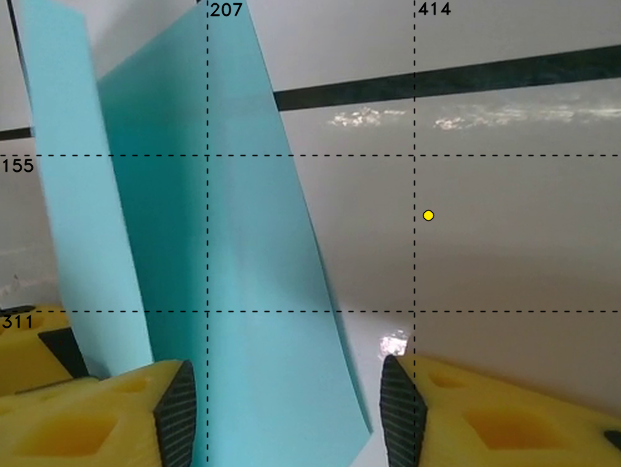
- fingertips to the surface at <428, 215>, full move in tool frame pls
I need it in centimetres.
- Right 2.3 cm, then up 3.3 cm, then forward 0.5 cm
